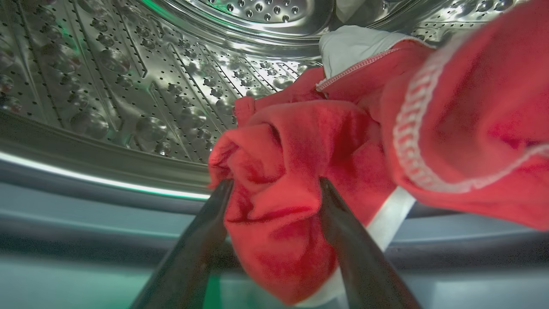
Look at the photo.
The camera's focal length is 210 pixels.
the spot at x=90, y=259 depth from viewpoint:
9.2 centimeters.
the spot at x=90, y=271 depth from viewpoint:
8.9 centimeters.
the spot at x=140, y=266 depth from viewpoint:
9.9 centimeters.
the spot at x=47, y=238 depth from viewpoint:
8.6 centimeters.
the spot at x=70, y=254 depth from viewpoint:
8.9 centimeters.
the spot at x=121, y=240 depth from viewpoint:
10.2 centimeters.
